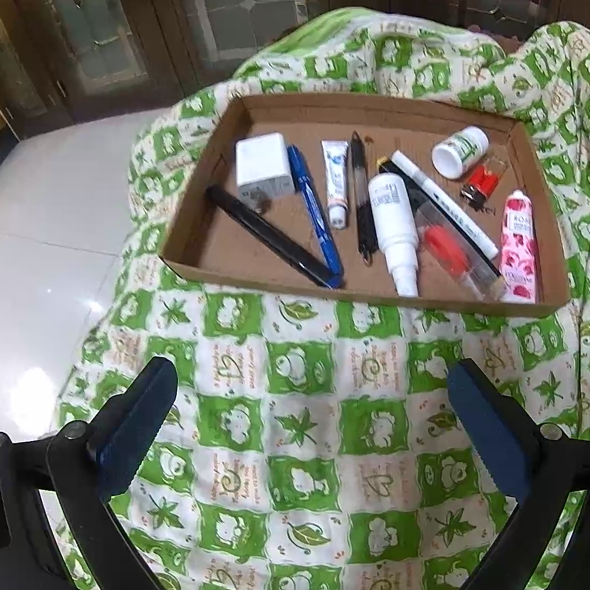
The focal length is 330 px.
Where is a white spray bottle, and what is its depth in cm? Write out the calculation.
Pixel: (394, 230)
Opposite edges: (377, 239), (417, 231)
Span in the image = sqrt((417 - 377)^2 + (239 - 231)^2) = 41 px
Physical span: about 3.0 cm
Distance from the camera = focal length * physical span / span in the image = 330 * 3.0 / 41 = 24.1 cm
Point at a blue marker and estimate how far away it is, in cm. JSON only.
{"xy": [315, 214], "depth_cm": 25.8}
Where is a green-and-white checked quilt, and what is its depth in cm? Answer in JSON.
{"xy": [307, 410], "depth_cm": 19.4}
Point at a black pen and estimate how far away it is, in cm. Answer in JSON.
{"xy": [267, 236], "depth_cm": 24.8}
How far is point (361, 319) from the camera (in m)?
0.224
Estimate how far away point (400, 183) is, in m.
0.244
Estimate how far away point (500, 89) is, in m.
0.242
